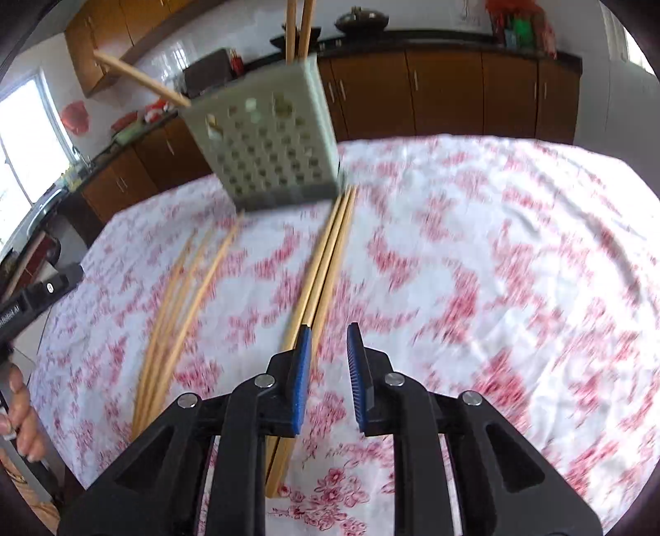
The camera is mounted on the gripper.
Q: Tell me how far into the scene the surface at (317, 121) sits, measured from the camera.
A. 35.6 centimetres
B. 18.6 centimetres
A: B. 18.6 centimetres
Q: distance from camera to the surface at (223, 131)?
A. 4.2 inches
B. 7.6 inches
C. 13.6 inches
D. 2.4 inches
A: B. 7.6 inches
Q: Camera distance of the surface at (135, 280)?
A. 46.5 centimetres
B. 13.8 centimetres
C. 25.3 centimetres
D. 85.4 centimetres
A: C. 25.3 centimetres
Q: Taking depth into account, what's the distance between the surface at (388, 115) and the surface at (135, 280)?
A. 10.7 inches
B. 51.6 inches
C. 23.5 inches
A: B. 51.6 inches
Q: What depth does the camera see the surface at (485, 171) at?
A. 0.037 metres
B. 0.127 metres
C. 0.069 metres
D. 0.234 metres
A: D. 0.234 metres
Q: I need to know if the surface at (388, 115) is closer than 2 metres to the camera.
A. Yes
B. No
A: A. Yes
